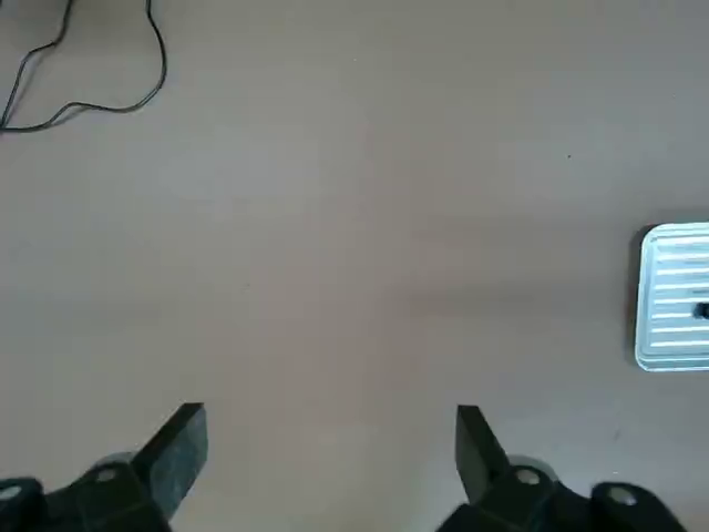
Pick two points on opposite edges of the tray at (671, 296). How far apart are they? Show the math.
True size ≈ 20.0 cm
Edges: (670, 223), (670, 371)
Size in the image = 371 - 223 = 148 px
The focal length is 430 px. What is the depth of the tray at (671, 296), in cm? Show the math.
Distance = focal length × true size / size in the image = 430 × 20.0 / 148 = 58.1 cm
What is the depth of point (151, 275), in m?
0.59
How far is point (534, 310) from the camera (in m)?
0.58
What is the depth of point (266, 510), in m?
0.65
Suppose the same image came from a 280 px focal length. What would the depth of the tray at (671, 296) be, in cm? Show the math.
Distance = focal length × true size / size in the image = 280 × 20.0 / 148 = 37.8 cm
